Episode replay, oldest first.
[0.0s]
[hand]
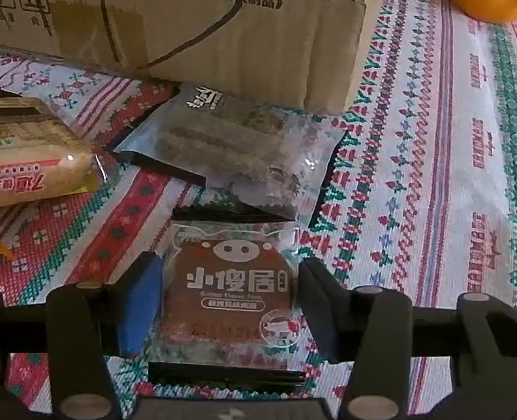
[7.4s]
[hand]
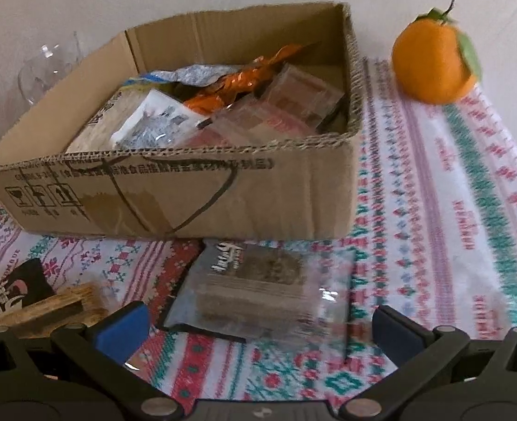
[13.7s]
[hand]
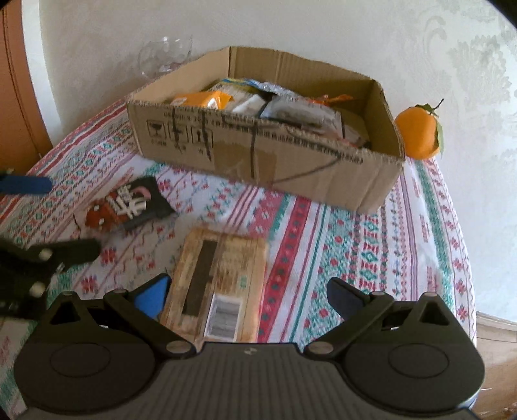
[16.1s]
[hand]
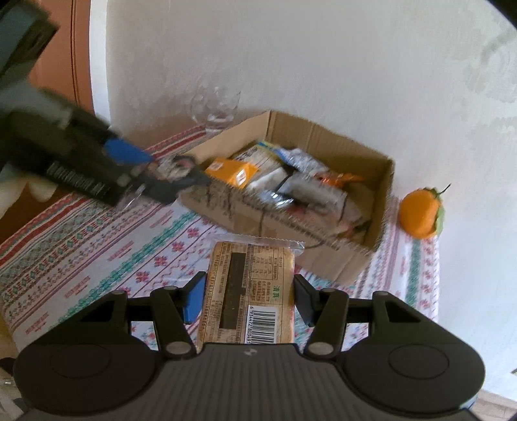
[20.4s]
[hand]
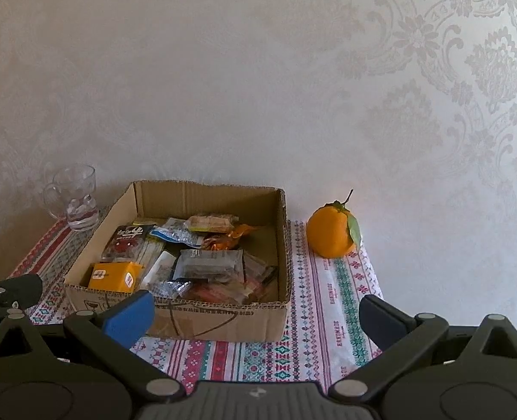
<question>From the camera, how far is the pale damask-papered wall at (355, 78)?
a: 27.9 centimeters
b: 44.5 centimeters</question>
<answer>b</answer>
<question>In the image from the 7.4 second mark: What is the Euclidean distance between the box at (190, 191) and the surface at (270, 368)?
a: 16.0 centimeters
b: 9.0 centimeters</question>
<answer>b</answer>
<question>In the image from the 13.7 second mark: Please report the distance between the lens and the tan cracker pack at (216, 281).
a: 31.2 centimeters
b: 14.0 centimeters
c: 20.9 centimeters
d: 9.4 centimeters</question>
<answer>b</answer>
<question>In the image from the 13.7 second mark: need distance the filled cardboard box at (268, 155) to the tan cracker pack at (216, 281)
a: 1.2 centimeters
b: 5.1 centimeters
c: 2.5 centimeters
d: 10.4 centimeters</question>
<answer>d</answer>
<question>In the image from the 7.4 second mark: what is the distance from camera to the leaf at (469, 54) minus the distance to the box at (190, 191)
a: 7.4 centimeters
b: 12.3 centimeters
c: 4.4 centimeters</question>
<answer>a</answer>
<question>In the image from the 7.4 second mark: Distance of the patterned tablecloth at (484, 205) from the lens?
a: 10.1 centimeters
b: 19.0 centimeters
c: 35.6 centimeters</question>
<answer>b</answer>
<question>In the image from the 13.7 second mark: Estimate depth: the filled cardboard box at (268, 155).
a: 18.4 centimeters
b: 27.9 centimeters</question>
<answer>a</answer>
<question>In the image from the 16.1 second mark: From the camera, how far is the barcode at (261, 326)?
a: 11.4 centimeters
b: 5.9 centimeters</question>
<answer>a</answer>
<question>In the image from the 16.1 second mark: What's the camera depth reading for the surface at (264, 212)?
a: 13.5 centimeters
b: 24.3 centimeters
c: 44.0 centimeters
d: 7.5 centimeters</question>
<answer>b</answer>
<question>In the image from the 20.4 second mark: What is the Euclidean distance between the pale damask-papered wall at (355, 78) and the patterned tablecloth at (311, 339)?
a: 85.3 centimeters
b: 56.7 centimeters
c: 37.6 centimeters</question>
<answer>c</answer>
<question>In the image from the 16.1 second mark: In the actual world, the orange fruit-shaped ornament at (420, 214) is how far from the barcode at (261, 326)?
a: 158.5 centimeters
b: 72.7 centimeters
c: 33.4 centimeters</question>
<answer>c</answer>
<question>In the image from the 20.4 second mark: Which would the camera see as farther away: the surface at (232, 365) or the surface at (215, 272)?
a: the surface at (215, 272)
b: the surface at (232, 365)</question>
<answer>a</answer>
